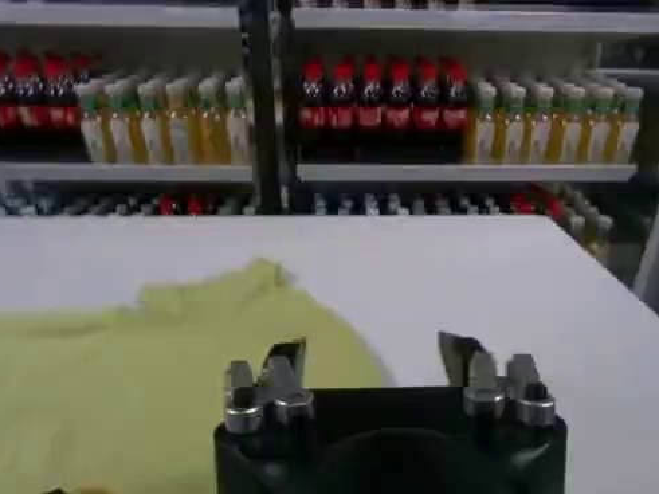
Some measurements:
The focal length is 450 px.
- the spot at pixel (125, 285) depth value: 513 mm
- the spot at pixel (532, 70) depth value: 1341 mm
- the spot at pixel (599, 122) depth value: 1072 mm
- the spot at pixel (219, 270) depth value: 537 mm
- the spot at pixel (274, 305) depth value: 464 mm
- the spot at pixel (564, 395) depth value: 340 mm
